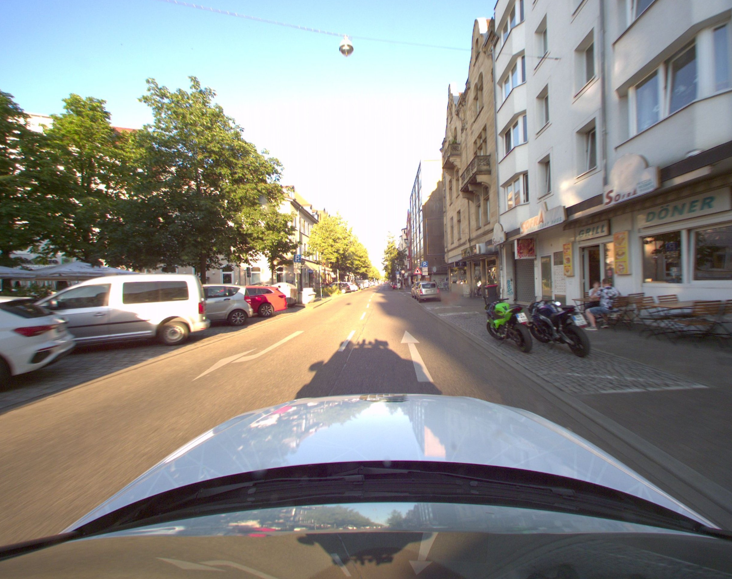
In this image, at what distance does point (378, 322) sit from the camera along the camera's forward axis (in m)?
11.6

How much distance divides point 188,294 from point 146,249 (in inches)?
296

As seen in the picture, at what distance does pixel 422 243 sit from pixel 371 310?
130ft

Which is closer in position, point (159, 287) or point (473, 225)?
point (159, 287)

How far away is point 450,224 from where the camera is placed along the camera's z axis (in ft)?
97.3

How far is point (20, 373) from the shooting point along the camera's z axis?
4.56 meters

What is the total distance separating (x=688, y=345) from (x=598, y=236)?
4.92 meters

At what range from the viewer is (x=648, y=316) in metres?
6.22

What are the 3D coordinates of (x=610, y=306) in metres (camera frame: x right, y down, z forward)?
(6.27, 0.42, 7.21)

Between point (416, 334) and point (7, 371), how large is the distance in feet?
26.0

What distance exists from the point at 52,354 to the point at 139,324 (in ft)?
8.41

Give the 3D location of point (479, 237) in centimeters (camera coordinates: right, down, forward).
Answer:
(821, -367, 2054)

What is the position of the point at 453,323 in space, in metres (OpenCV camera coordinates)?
(3.29, 1.23, 10.76)

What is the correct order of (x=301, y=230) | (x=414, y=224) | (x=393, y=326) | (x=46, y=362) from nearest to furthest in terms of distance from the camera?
1. (x=46, y=362)
2. (x=393, y=326)
3. (x=301, y=230)
4. (x=414, y=224)

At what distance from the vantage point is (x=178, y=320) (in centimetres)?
796

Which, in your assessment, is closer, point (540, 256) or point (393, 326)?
point (393, 326)

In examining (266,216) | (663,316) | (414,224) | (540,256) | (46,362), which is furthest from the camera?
(414,224)

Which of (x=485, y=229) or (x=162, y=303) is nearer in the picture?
(x=162, y=303)

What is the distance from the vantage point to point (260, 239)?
14.7 metres

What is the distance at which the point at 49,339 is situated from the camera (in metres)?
4.90

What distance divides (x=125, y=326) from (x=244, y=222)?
8288mm

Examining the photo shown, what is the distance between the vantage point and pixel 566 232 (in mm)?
10700

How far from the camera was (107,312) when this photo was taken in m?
7.05
